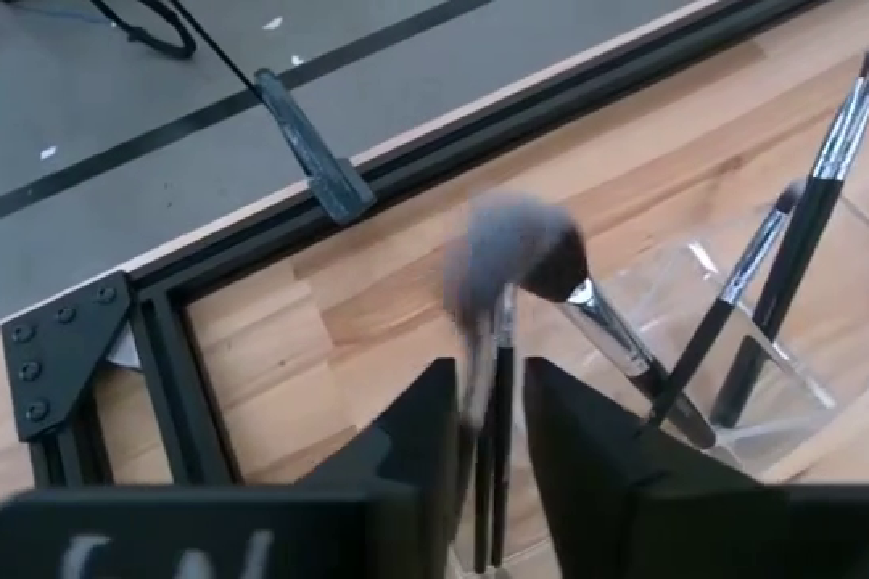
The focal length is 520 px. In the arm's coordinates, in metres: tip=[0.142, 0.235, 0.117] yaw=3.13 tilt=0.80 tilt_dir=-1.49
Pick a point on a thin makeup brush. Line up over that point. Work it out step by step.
Thin makeup brush: at (845, 137)
Where the gripper would land: (500, 466)
Gap right in the picture: about 0.119 m
Gap up in the picture: about 0.092 m
Picture right, in the arm's axes = (cos(yaw), sin(yaw)) = (cos(3.13), sin(3.13)) = (-1.000, 0.012)
Picture up, in the arm's axes = (-sin(yaw), cos(yaw)) = (-0.012, -1.000)
Move = gap right * picture right + gap up * picture up = 0.119 * (-1.000, 0.012) + 0.092 * (-0.012, -1.000) = (-0.120, -0.091) m
Target = tip + move = (0.142, 0.235) + (-0.120, -0.091) = (0.022, 0.144) m
Length of the move = sqrt((-0.120)^2 + (-0.091)^2) = 0.151 m
Lined up already (within 0.02 m)? 0.151 >= 0.02, so no
